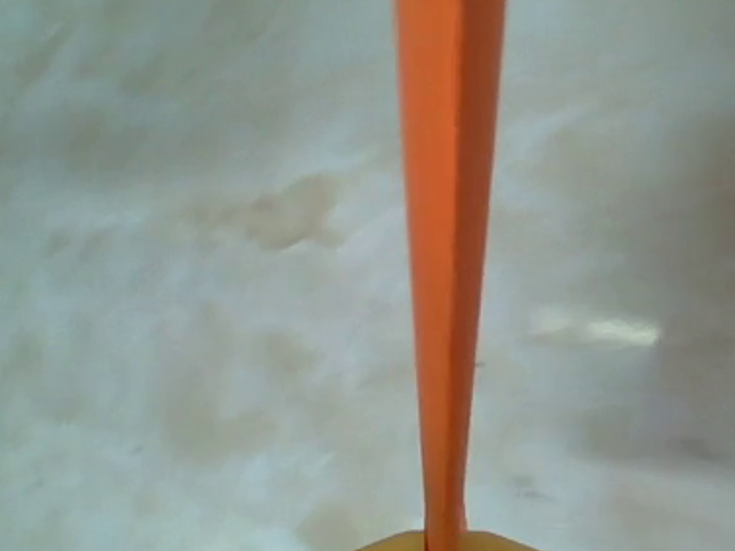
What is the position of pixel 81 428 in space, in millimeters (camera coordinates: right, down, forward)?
(-125, 67, 350)

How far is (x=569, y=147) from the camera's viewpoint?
8.84 inches

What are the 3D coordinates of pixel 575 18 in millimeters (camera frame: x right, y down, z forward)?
(63, -77, 226)

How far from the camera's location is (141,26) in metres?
0.344

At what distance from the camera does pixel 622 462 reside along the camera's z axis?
0.686 ft

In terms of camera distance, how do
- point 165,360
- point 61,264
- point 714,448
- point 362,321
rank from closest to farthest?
1. point 714,448
2. point 362,321
3. point 165,360
4. point 61,264

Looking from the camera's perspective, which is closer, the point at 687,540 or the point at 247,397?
the point at 687,540

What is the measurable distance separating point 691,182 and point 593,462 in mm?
83

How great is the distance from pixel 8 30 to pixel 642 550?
0.383 m

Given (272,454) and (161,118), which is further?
(161,118)

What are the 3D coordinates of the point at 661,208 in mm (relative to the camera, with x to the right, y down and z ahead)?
(82, -19, 207)

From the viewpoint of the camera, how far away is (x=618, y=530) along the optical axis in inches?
8.19

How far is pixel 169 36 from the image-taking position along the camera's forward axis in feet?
1.092

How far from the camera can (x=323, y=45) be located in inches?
11.13

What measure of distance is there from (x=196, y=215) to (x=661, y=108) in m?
0.186

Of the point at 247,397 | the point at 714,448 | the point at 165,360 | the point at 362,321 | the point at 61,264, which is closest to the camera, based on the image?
the point at 714,448

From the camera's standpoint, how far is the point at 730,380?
19.4 cm

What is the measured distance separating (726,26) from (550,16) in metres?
0.053

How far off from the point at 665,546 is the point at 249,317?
0.167 metres

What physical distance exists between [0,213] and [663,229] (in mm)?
326

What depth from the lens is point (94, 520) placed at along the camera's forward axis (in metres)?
0.340

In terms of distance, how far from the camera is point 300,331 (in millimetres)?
280

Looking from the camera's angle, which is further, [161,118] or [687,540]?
[161,118]
